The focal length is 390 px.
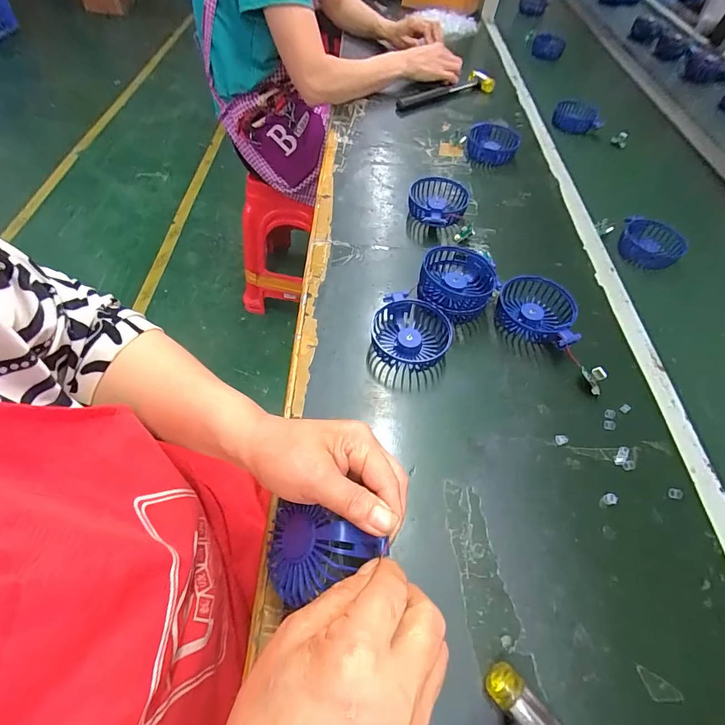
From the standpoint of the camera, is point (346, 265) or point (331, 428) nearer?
point (331, 428)

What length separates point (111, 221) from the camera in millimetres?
1453

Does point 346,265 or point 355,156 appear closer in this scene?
point 346,265

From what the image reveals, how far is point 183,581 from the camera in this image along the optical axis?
26.1 cm

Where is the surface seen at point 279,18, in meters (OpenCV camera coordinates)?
(-0.136, -0.565, 0.640)

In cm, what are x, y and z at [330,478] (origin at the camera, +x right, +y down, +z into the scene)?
(-2.0, 7.4, 24.9)

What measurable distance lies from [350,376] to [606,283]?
0.379 metres

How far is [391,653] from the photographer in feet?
0.602

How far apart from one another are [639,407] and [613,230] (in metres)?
0.326

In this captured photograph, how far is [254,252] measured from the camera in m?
1.176

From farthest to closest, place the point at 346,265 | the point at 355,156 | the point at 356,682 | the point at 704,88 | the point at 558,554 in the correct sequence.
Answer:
the point at 704,88 > the point at 355,156 > the point at 346,265 > the point at 558,554 > the point at 356,682

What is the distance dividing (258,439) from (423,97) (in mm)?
805

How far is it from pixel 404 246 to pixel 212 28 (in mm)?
592

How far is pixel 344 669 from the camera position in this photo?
16.8 centimetres

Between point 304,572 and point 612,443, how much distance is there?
1.065 feet

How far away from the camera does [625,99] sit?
106.9cm

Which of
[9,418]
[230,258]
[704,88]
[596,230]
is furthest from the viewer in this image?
[230,258]

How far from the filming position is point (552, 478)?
0.376 m

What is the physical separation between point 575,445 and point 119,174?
6.399 ft

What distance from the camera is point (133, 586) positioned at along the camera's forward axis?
221mm

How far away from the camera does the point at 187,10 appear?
2067mm

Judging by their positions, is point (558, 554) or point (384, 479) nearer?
point (384, 479)

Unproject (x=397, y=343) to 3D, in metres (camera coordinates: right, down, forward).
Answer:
(0.040, -0.021, 0.445)
